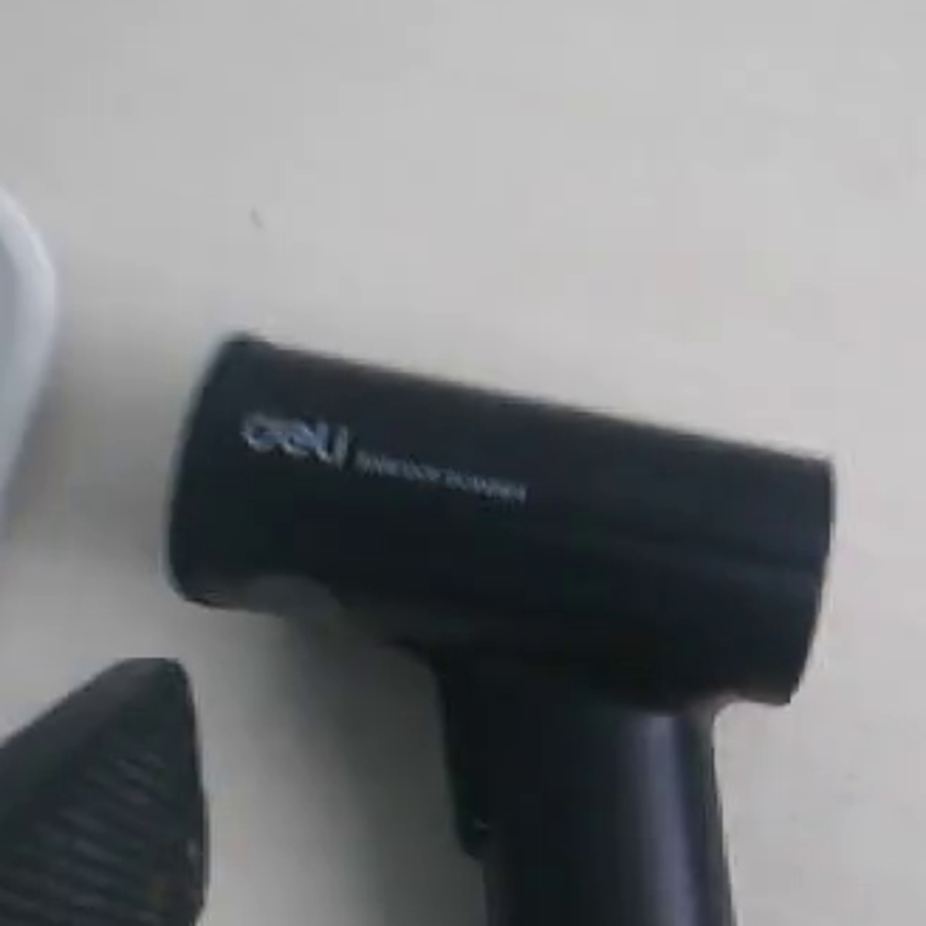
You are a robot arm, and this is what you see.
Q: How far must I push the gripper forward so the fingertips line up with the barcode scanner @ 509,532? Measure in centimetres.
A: 8.6
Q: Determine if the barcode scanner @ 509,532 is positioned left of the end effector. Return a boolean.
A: true
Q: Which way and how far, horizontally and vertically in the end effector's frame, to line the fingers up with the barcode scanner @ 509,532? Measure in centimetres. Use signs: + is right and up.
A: -2.0, -2.3
